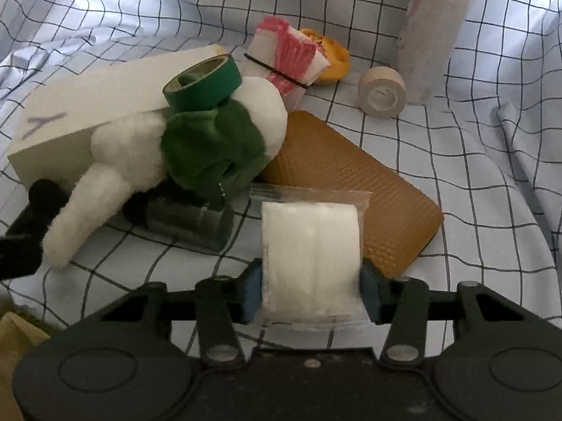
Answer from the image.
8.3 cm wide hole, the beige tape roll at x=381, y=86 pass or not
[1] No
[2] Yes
2
